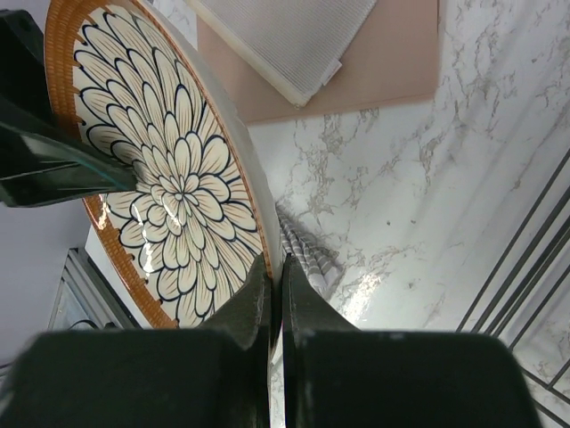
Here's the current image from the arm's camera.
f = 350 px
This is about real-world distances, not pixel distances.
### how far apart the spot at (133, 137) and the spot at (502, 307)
About 29.5 cm.

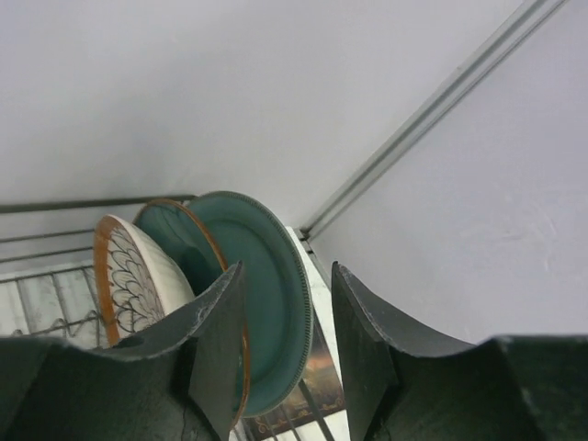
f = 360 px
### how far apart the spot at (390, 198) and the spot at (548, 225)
About 22.8 cm.

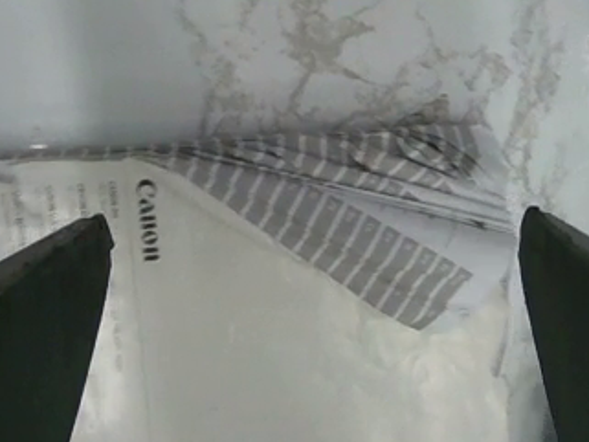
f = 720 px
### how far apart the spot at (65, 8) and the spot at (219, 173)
About 8.0 cm.

